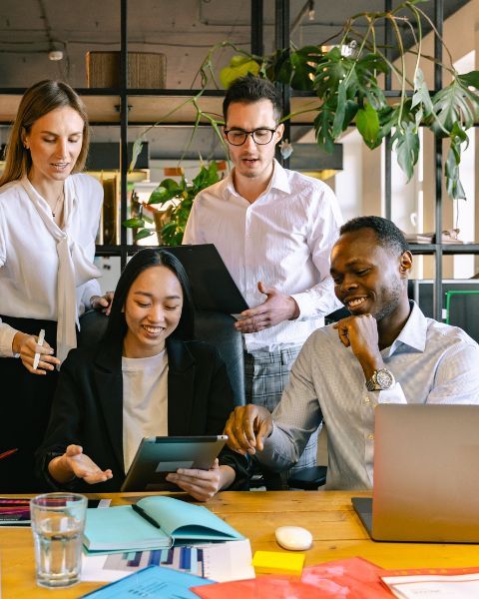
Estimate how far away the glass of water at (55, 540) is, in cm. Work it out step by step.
Edge pixels: (58, 493), (58, 587)
Physical size ≈ 13.3 cm
Size in pixels = 587 − 493 = 94 px
Focal length ≈ 830 px
Distance = focal length × physical size ÷ size in pixels = 830 × 13.3 ÷ 94 = 117.4 cm
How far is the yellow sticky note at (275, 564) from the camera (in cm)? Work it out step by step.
Edge pixels: (252, 561), (304, 563)
Physical size ≈ 7.9 cm
Size in pixels = √((304 − 252)² + (563 − 561)²) = 52 px
Distance = focal length × physical size ÷ size in pixels = 830 × 7.9 ÷ 52 = 126.1 cm
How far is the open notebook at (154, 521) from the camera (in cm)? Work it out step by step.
Edge pixels: (84, 548), (240, 533)
Physical size ≈ 25.8 cm
Size in pixels = √((240 − 84)² + (548 − 533)²) = 157 px
Distance = focal length × physical size ÷ size in pixels = 830 × 25.8 ÷ 157 = 136.4 cm
